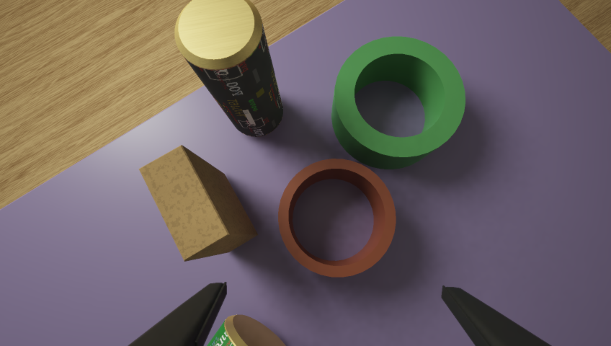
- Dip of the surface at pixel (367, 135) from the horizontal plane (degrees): 0
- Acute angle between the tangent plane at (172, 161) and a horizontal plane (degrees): 0
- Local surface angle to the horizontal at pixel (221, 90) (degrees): 90
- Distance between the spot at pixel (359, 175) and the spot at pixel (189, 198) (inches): 5.1
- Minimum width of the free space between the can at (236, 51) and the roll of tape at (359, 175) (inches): 2.2
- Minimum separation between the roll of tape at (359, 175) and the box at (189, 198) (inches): 1.0
